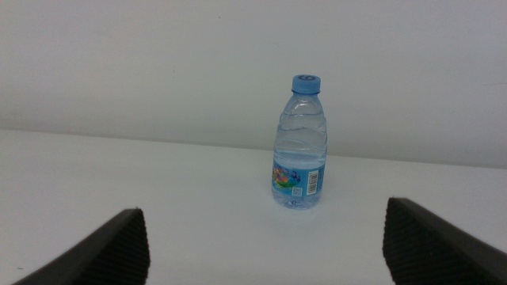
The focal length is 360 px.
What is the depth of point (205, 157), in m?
0.59
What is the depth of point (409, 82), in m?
0.61
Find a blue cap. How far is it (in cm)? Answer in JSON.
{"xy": [305, 82], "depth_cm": 43.0}
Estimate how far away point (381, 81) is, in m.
0.61
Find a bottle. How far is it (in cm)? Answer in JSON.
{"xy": [299, 151], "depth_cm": 44.2}
